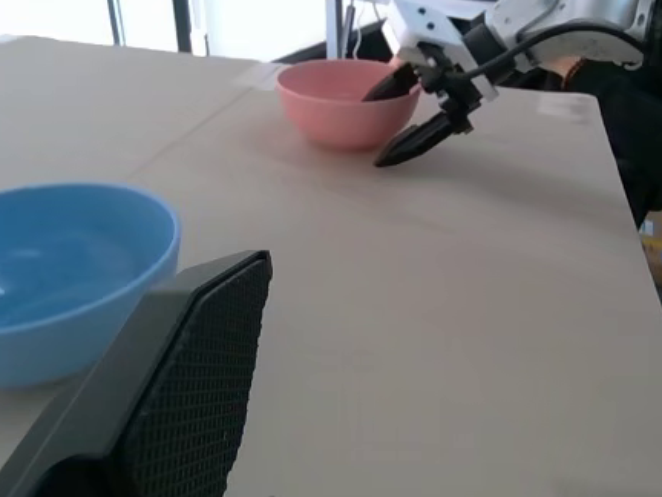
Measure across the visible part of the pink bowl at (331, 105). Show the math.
Actual size ≈ 11.4 cm
Endpoints: (284, 105), (416, 105)
Size in pixels = 416 - 284 = 132 px
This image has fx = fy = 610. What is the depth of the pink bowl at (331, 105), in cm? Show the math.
Depth = focal length × actual size / size in pixels = 610 × 11.4 / 132 = 52.7 cm
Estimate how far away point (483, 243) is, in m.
0.426
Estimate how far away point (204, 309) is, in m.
0.076
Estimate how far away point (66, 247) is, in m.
0.359
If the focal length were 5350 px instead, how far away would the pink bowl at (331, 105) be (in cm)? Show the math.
Depth = focal length × actual size / size in pixels = 5350 × 11.4 / 132 = 462.0 cm
